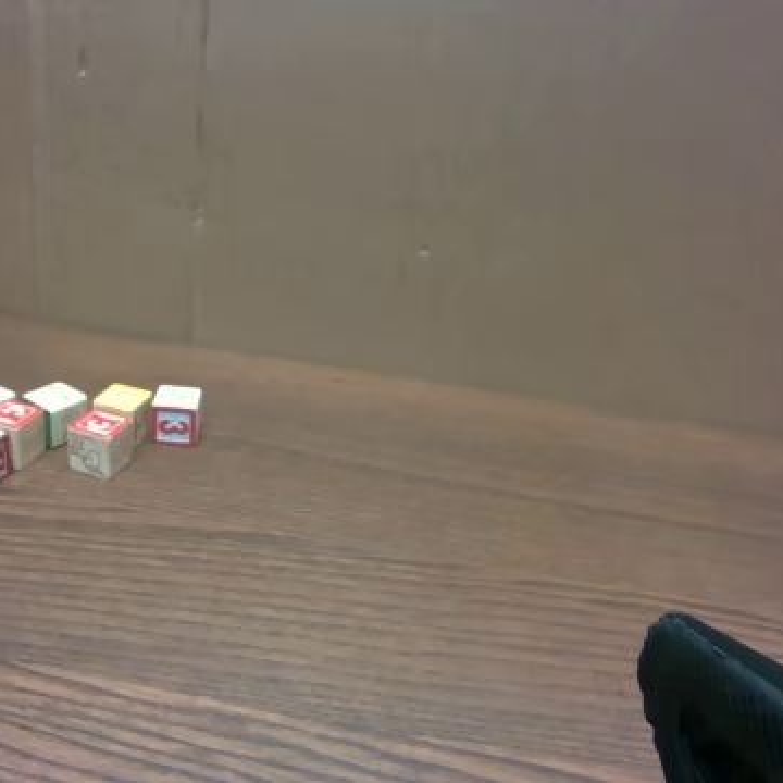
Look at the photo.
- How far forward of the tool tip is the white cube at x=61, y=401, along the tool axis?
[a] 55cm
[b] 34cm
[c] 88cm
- b
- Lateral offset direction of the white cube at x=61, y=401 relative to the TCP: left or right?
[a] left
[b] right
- a
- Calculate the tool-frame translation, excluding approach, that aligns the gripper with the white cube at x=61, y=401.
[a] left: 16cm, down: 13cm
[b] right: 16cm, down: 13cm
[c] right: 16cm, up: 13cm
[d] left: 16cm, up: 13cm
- a
